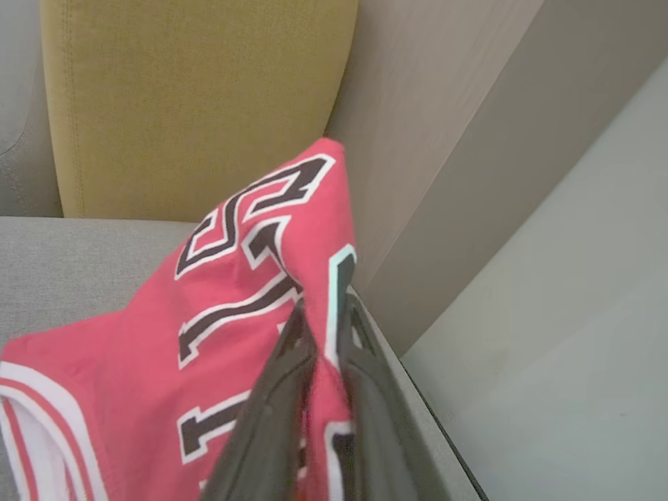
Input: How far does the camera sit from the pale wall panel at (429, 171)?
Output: 37.6 centimetres
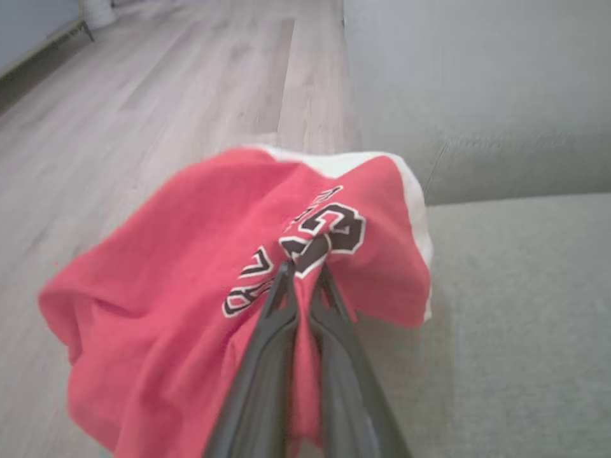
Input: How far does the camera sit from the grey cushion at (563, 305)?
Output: 16.5 centimetres
